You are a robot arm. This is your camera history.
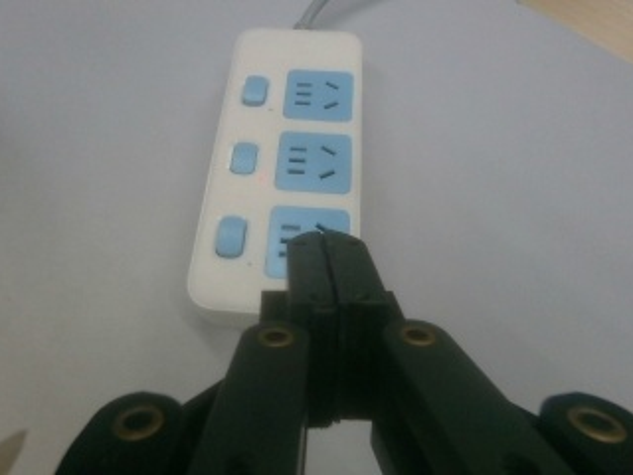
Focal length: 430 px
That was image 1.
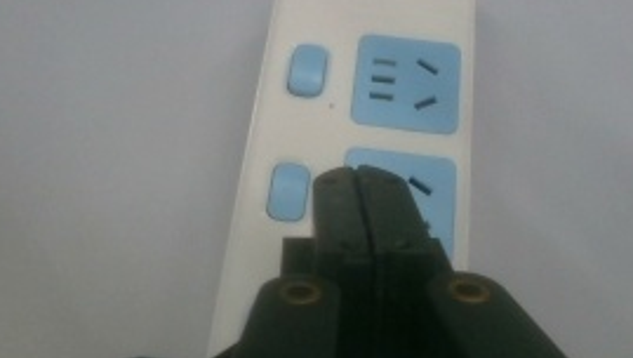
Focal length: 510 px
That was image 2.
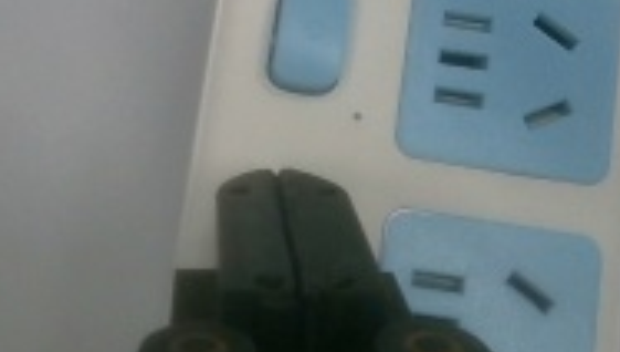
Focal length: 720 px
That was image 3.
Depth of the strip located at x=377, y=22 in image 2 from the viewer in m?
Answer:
0.177 metres
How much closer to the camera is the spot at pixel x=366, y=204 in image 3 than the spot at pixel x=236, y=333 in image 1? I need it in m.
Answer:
0.079 metres
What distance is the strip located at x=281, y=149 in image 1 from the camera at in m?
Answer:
0.206 metres
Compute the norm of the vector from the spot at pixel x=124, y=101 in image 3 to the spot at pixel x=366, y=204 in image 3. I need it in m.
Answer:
0.057 metres
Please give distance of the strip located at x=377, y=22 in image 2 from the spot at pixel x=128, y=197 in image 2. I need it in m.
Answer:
0.109 metres
